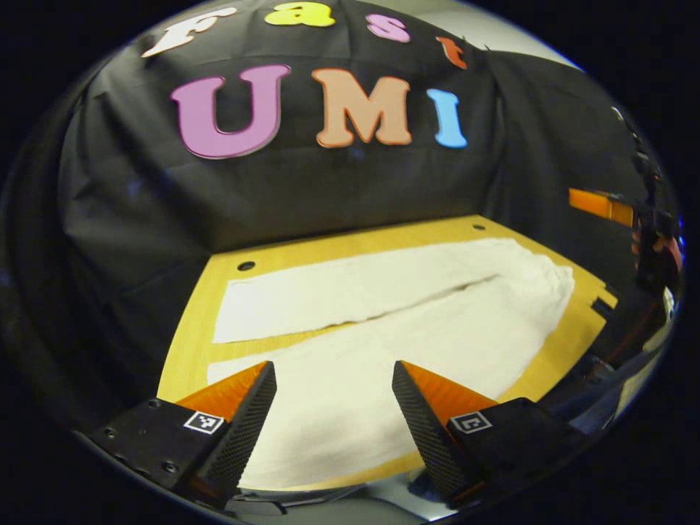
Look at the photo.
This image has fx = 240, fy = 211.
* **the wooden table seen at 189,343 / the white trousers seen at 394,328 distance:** 33 centimeters
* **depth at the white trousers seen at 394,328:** 33 centimeters
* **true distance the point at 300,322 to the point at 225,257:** 36 centimeters
